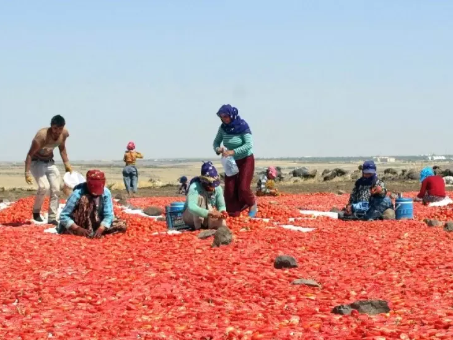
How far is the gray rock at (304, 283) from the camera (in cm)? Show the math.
Endpoints: (292, 281), (320, 285)
True size ≈ 38.7 cm
Size in the image = √((320 - 292)² + (285 - 281)²) = 28 px
Focal length ≈ 680 px
Depth = focal length · true size / size in the image = 680 · 38.7 / 28 = 939.9 cm
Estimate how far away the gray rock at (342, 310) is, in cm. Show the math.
Endpoints: (331, 309), (353, 309)
True size ≈ 24.3 cm
Size in the image = 353 - 331 = 22 px
Depth = focal length · true size / size in the image = 680 · 24.3 / 22 = 751.1 cm
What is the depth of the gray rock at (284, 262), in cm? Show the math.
Endpoints: (273, 264), (297, 262)
True size ≈ 36.9 cm
Size in the image = √((297 - 273)² + (264 - 262)²) = 24 px
Depth = focal length · true size / size in the image = 680 · 36.9 / 24 = 1045.5 cm
